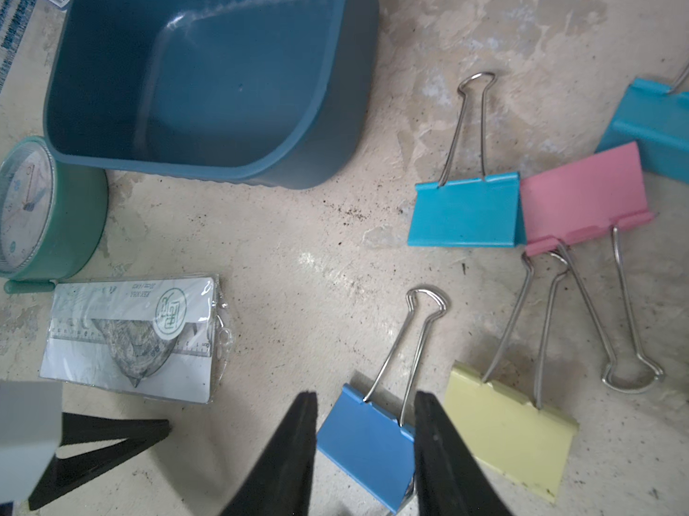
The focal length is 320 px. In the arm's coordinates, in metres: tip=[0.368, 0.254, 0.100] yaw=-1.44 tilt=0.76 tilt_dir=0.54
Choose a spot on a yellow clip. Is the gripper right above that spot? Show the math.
Yellow clip: pixel (509, 428)
Going straight down, the gripper lands at: (421, 367)
Gap right in the picture ≈ 0.041 m
Gap up in the picture ≈ -0.018 m
Picture right, in the arm's axes = (cos(yaw), sin(yaw)) = (cos(-1.44), sin(-1.44)) = (0.130, -0.991)
Picture up, in the arm's axes = (-sin(yaw), cos(yaw)) = (0.991, 0.130)
Move = gap right · picture right + gap up · picture up = 0.041 · (0.130, -0.991) + (-0.018) · (0.991, 0.130) = (-0.013, -0.043) m
New position = tip + move = (0.368, 0.254) + (-0.013, -0.043) = (0.355, 0.211) m
Distance to move = √((-0.013)² + (-0.043)²) = 0.045 m
Lined up (within 0.02 m)? 0.045 ≥ 0.02, so no
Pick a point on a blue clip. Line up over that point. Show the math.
Blue clip: pixel (373, 436)
Going straight down, the gripper lands at: (421, 367)
Gap right in the picture ≈ -0.024 m
Gap up in the picture ≈ -0.032 m
Picture right, in the arm's axes = (cos(yaw), sin(yaw)) = (cos(-1.44), sin(-1.44)) = (0.130, -0.991)
Picture up, in the arm's axes = (-sin(yaw), cos(yaw)) = (0.991, 0.130)
Move = gap right · picture right + gap up · picture up = -0.024 · (0.130, -0.991) + (-0.032) · (0.991, 0.130) = (-0.035, 0.020) m
New position = tip + move = (0.368, 0.254) + (-0.035, 0.020) = (0.333, 0.274) m
Distance to move = √((-0.035)² + 0.020²) = 0.040 m
Lined up before moving (within 0.02 m)? 0.040 ≥ 0.02, so no
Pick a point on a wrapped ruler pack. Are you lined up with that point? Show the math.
Wrapped ruler pack: pixel (129, 344)
Going straight down, the gripper lands at: (421, 367)
Gap right in the picture ≈ -0.246 m
Gap up in the picture ≈ 0.000 m
Picture right, in the arm's axes = (cos(yaw), sin(yaw)) = (cos(-1.44), sin(-1.44)) = (0.130, -0.991)
Picture up, in the arm's axes = (-sin(yaw), cos(yaw)) = (0.991, 0.130)
Move = gap right · picture right + gap up · picture up = -0.246 · (0.130, -0.991) + 0.000 · (0.991, 0.130) = (-0.032, 0.244) m
New position = tip + move = (0.368, 0.254) + (-0.032, 0.244) = (0.336, 0.498) m
Distance to move = √((-0.032)² + 0.244²) = 0.246 m
Lined up (within 0.02 m)? 0.246 ≥ 0.02, so no
